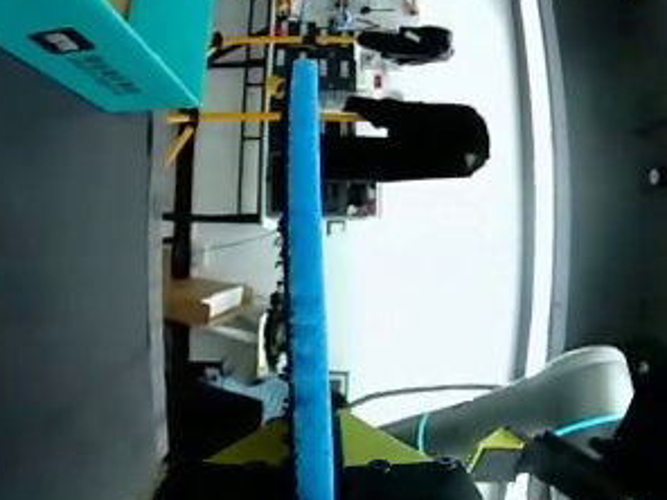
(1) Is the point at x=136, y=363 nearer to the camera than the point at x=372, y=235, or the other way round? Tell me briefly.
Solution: Should be the point at x=136, y=363.
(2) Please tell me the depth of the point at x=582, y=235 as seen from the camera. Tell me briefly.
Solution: Approximately 289 centimeters.
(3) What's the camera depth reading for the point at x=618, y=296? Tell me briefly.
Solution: Looks like 285 centimeters.
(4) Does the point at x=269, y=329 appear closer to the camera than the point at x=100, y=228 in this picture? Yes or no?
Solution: No
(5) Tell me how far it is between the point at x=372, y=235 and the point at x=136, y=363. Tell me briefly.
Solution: 246 centimeters or so.
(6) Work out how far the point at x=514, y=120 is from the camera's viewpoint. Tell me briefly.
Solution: 323 centimeters.
